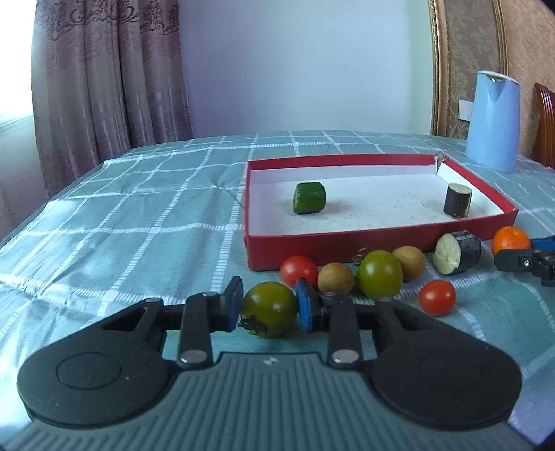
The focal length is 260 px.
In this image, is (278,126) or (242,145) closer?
(242,145)

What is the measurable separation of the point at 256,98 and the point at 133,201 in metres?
1.019

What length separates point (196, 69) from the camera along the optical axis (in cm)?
115.5

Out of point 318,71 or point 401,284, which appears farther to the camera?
point 318,71

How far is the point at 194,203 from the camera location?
1.050 feet

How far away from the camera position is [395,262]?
0.541ft

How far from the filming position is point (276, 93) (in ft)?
3.725

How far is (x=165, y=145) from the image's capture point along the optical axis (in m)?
0.674

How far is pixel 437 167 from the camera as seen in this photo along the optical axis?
362 mm

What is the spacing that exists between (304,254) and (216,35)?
4.282ft

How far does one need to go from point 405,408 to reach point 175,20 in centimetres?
155.6

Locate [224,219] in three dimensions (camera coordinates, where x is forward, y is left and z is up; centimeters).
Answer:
(28.2, 5.0, 0.0)

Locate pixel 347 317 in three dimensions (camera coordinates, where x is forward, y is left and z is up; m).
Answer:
(0.082, -0.027, -0.034)

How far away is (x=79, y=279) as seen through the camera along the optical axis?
0.634 feet

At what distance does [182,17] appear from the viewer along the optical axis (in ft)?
3.299

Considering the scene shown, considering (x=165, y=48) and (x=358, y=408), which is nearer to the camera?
(x=358, y=408)

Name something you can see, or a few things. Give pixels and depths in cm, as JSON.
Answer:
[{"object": "green tomato", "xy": [270, 308], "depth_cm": 12.9}, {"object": "checked tablecloth", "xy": [138, 215], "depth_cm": 30.2}]

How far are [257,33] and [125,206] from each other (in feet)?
3.635
